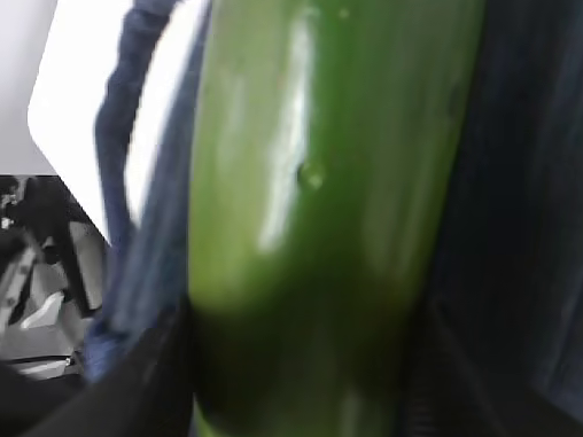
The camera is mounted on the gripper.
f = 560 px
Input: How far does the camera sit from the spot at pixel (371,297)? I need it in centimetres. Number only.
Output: 10.0
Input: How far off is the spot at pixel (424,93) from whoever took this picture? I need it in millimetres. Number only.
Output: 90
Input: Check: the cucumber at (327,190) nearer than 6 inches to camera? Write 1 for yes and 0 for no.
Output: 1
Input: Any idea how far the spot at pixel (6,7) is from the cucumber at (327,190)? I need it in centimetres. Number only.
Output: 63.3
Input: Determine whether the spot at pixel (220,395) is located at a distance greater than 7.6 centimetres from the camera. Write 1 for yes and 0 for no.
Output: 1
